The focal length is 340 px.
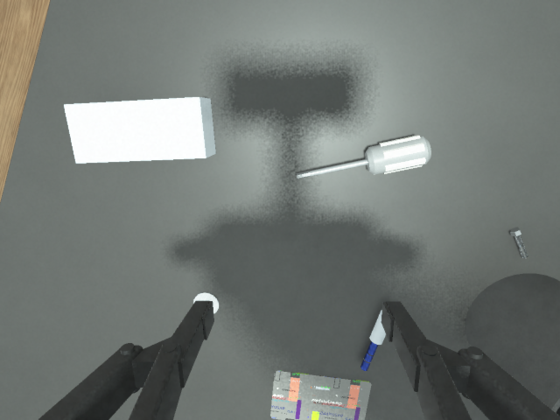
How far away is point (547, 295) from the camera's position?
233mm

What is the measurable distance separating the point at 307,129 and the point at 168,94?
104 millimetres

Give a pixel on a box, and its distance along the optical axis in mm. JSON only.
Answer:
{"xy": [141, 129], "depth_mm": 226}

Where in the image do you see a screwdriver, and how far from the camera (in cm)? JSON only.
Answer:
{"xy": [386, 157], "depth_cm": 22.7}

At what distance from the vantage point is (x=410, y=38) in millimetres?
225

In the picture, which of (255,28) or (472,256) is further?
(472,256)

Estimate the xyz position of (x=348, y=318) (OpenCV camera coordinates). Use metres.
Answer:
(0.057, 0.091, 0.285)

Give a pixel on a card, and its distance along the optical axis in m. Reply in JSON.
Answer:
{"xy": [318, 397], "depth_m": 0.308}

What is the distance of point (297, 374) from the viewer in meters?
0.303

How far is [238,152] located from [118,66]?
10.4 cm

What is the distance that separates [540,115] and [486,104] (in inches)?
1.48

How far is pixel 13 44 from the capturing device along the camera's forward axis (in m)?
0.914

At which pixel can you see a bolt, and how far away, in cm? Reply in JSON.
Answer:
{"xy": [519, 241], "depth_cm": 25.3}

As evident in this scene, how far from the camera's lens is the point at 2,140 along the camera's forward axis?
989mm

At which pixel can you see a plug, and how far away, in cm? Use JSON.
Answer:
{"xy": [374, 342], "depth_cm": 27.8}

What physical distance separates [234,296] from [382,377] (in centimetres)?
14.8

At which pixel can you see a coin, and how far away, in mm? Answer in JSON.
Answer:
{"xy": [208, 297], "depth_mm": 287}

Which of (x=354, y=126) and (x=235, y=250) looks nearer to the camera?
(x=354, y=126)

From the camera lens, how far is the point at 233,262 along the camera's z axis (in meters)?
0.279

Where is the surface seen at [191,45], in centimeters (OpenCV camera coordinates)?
(-6.2, -11.4, 23.6)

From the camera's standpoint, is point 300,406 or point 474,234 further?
point 300,406

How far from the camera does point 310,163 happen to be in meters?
0.252

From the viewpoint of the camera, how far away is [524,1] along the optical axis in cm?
21.5
